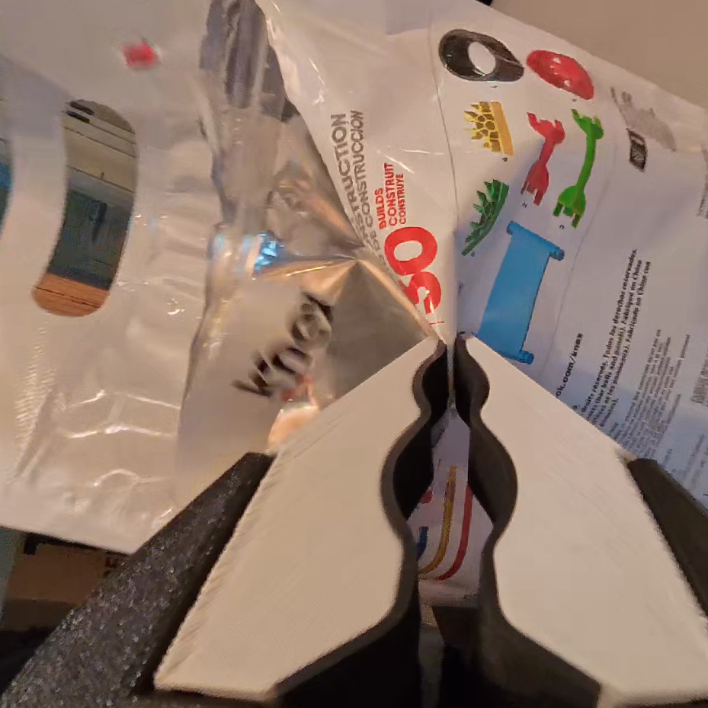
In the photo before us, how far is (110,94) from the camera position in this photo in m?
0.19

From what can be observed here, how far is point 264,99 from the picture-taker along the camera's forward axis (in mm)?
158

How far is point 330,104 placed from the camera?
0.14 m

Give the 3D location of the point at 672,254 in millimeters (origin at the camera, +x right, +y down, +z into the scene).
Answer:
(92, -28, 164)

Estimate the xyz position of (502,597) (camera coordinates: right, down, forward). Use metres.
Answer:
(0.018, 0.029, 0.069)

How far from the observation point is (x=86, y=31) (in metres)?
0.18

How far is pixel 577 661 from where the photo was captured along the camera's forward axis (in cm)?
6.1

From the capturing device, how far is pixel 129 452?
173 mm

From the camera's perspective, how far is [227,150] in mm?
165

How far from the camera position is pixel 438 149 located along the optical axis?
14.6cm

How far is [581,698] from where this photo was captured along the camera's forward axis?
0.197ft

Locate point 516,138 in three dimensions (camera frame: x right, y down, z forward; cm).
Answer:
(4.1, -5.2, 15.0)
